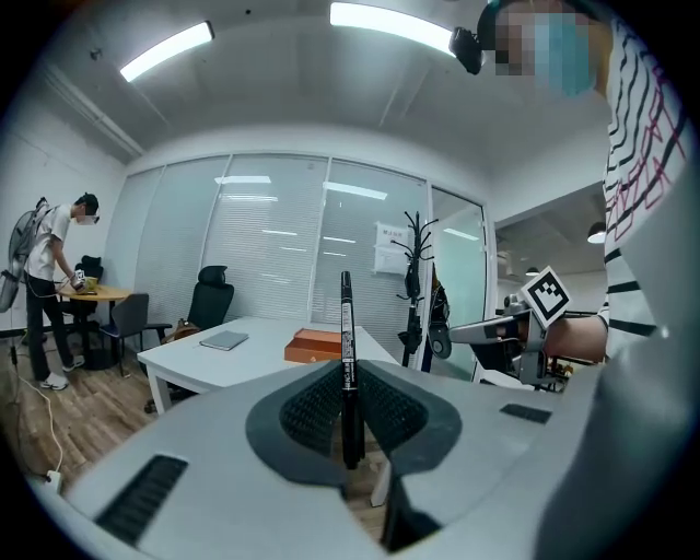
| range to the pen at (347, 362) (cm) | 11 |
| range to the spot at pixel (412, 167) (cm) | 164 |
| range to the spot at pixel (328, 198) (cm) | 146 |
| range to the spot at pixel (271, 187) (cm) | 138 |
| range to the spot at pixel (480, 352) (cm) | 21 |
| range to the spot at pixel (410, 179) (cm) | 161 |
